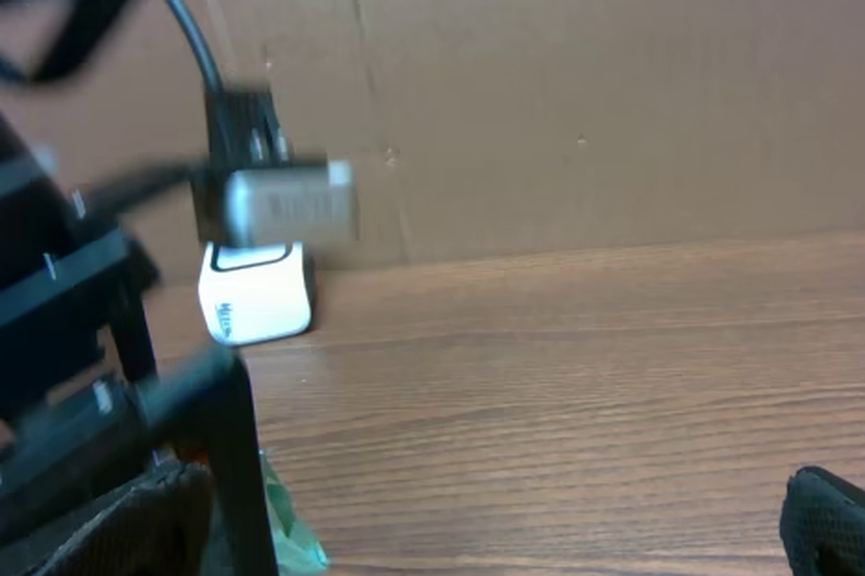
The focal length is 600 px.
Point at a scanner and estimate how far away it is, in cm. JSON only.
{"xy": [260, 293], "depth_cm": 51.2}
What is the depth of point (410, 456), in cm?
37.5
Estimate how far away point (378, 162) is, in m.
0.61
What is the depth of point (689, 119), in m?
0.56
